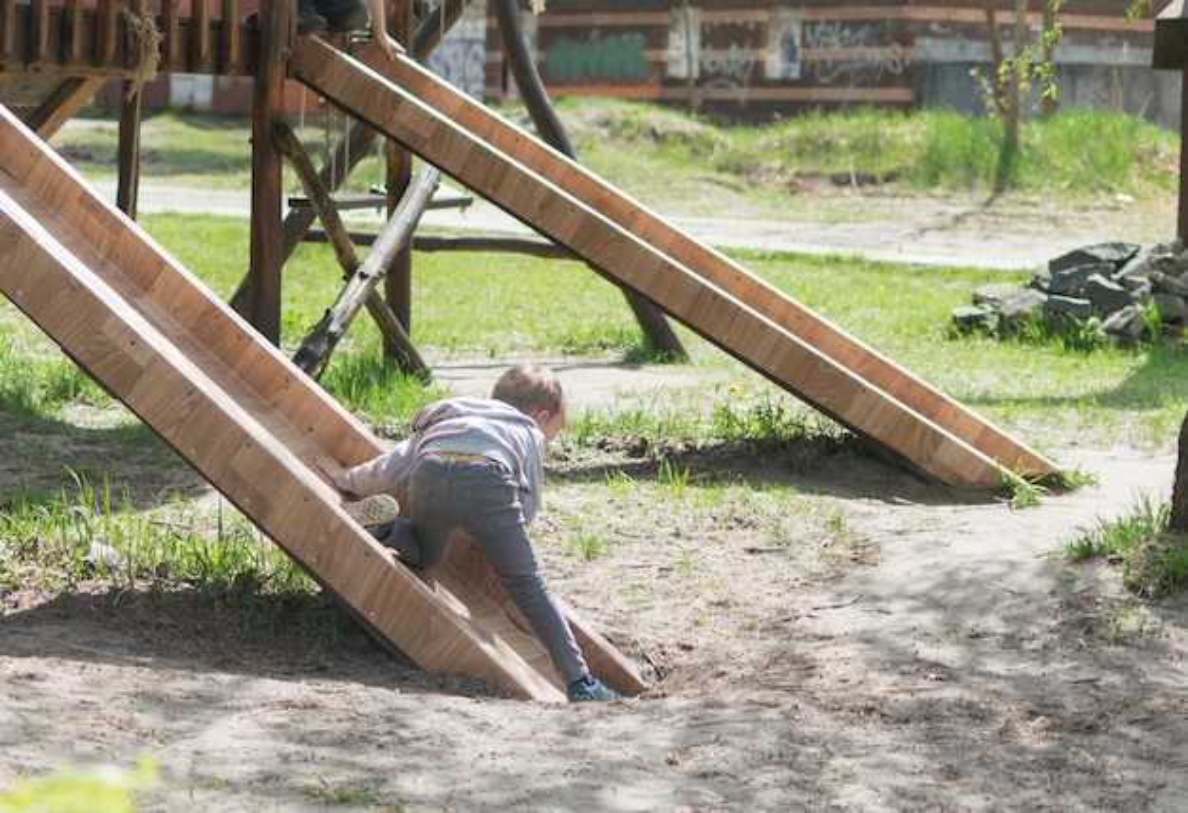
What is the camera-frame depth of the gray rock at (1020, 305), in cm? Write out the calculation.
Edge pixels: (998, 313), (1047, 296)
True size across the line of sight: about 36.2 cm
Size in pixels = sqrt((1047 - 998)^2 + (313 - 296)^2) = 52 px
Focal length: about 1850 px
Distance from the camera = focal length * true size / size in pixels = 1850 * 36.2 / 52 = 1287.9 cm
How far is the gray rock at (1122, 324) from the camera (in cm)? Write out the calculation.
Edge pixels: (1100, 325), (1145, 324)
True size across the line of sight: about 30.2 cm
Size in pixels = sqrt((1145 - 1100)^2 + (325 - 324)^2) = 45 px
Distance from the camera = focal length * true size / size in pixels = 1850 * 30.2 / 45 = 1241.6 cm
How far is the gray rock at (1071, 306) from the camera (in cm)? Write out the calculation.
Edge pixels: (1043, 303), (1092, 313)
True size across the line of sight: about 34.1 cm
Size in pixels = sqrt((1092 - 1043)^2 + (313 - 303)^2) = 50 px
Distance from the camera = focal length * true size / size in pixels = 1850 * 34.1 / 50 = 1261.7 cm
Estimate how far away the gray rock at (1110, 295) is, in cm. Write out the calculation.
Edge pixels: (1093, 274), (1118, 310)
True size across the line of sight: about 30.4 cm
Size in pixels = sqrt((1118 - 1093)^2 + (310 - 274)^2) = 44 px
Distance from the camera = focal length * true size / size in pixels = 1850 * 30.4 / 44 = 1278.2 cm
